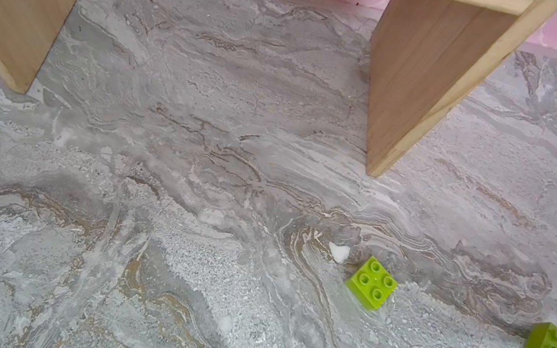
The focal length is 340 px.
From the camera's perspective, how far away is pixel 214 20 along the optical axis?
431mm

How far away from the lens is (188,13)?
1.403 ft

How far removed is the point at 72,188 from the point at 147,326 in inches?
5.60

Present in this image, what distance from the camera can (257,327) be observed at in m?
0.296

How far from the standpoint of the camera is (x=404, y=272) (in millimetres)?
344

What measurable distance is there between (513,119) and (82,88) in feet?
1.707

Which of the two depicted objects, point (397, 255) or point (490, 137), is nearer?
point (397, 255)

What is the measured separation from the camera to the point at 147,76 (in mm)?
378

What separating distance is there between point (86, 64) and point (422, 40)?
1.142ft

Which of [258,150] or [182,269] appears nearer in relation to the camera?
[182,269]

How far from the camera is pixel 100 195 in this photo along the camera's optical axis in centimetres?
31.3

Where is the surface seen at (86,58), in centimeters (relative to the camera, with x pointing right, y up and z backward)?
(-22.0, 12.3, -37.2)

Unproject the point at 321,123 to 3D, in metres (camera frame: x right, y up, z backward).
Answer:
(0.048, 0.054, -0.397)

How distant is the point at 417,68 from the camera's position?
1.023 ft

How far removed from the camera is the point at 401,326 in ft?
1.057

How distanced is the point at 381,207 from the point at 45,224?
32.9 cm

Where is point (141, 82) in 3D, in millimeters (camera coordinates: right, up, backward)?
(-156, 97, -373)

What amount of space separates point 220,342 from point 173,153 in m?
0.177

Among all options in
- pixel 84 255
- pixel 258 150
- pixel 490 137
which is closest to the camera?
pixel 84 255

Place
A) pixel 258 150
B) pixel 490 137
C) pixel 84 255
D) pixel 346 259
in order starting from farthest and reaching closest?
pixel 490 137
pixel 258 150
pixel 346 259
pixel 84 255

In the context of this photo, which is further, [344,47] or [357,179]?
[344,47]

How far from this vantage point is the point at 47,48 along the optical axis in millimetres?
360

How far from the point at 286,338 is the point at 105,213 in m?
0.197
